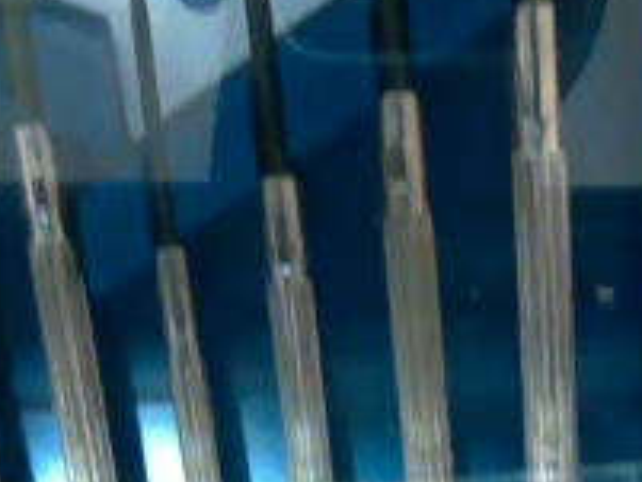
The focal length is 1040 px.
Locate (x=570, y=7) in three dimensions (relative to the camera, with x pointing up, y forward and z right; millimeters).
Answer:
(17, 76, 19)

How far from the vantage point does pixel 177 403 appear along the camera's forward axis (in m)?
0.084

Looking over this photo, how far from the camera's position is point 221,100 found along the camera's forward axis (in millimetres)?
78

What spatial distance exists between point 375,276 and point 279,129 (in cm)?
1.4

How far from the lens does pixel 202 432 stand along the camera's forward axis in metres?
0.084

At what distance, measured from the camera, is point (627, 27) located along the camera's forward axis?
0.078m

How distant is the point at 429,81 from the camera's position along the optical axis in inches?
3.04

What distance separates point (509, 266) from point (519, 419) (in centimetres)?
1.3

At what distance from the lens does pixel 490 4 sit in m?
0.076

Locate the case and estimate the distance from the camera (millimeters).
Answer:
[234,145], 79 millimeters

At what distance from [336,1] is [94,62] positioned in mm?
19

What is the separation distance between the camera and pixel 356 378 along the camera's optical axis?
0.083 metres

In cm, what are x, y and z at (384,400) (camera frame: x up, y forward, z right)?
(-1.2, 8.3, 0.5)

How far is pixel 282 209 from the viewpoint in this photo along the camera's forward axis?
3.14 inches
